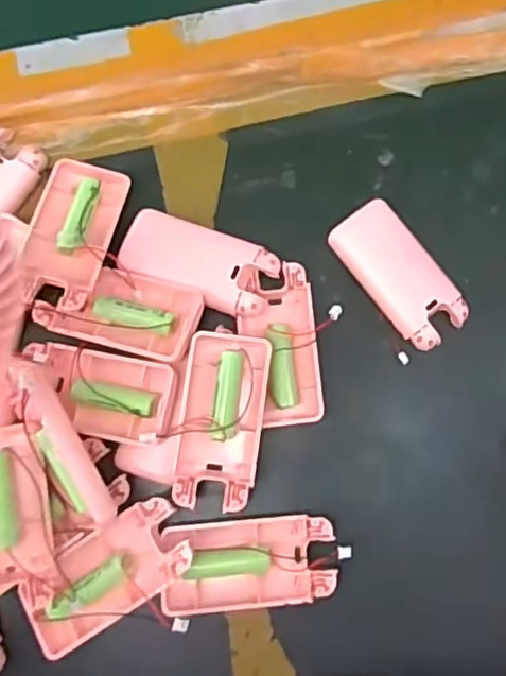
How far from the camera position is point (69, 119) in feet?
1.436

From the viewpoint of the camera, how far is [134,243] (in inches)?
16.46

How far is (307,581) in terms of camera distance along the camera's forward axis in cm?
39.2

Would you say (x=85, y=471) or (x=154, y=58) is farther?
(x=154, y=58)

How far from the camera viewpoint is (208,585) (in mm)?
398

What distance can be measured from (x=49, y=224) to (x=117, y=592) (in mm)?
209

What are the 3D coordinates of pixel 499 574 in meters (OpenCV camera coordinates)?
(0.144, 0.136, 0.395)

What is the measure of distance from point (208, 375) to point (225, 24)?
22.3 cm

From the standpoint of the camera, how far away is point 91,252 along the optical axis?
410 millimetres

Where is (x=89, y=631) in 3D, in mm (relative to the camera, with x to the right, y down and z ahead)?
(-85, 154, 392)

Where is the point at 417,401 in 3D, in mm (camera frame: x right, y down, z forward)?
(100, 38, 409)

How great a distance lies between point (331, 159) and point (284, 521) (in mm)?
225

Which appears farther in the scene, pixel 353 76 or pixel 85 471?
pixel 353 76

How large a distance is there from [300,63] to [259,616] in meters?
0.332

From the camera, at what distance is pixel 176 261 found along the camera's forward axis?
41.6 cm

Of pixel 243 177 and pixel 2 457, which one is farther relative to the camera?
pixel 243 177

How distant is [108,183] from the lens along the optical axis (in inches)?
16.73

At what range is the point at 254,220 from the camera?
42.9 cm

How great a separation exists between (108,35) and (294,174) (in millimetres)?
146

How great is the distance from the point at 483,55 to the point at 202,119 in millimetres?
195

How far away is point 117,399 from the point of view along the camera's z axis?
0.390 metres
